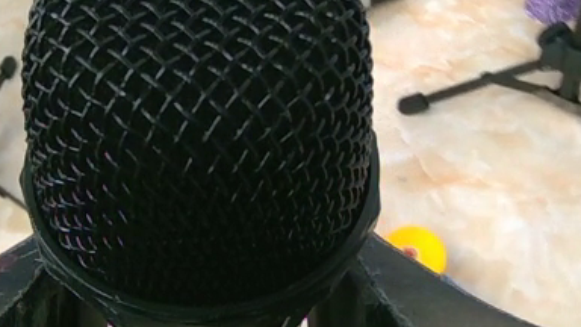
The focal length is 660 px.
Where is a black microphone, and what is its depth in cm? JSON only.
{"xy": [198, 179], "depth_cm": 7.6}
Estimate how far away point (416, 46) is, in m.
0.53
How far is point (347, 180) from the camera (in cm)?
8.5
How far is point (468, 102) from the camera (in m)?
0.48
